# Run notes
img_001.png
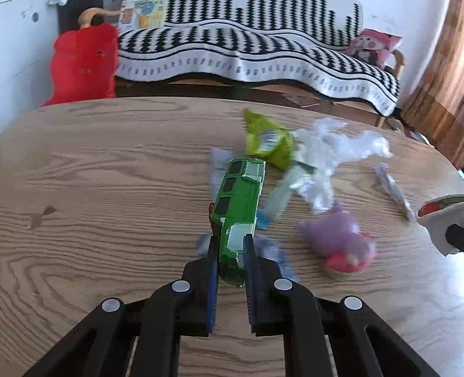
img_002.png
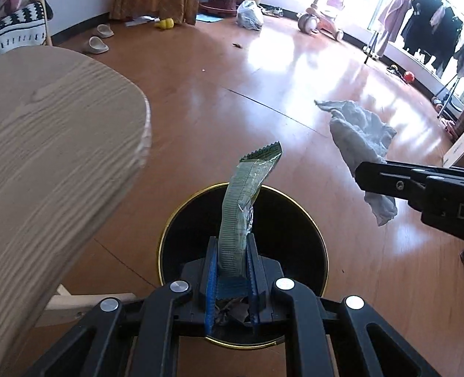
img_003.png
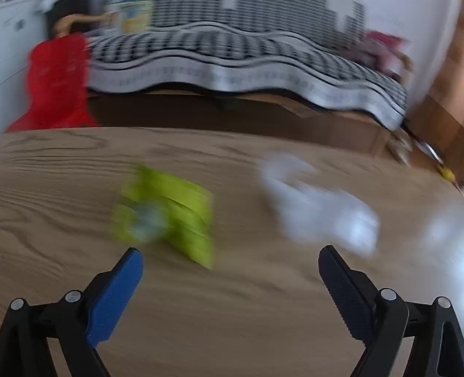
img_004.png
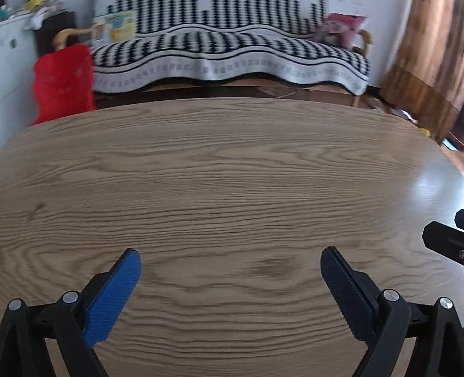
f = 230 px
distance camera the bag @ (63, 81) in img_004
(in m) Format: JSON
{"answer_m": 0.704}
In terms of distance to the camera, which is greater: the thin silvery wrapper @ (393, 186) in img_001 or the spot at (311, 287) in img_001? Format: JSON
{"answer": "thin silvery wrapper @ (393, 186) in img_001"}
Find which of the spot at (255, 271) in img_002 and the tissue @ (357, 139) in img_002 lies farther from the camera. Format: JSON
{"answer": "tissue @ (357, 139) in img_002"}
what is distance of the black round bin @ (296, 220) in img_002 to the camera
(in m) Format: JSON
{"answer_m": 0.361}
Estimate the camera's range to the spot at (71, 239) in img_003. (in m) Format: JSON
{"answer_m": 0.179}
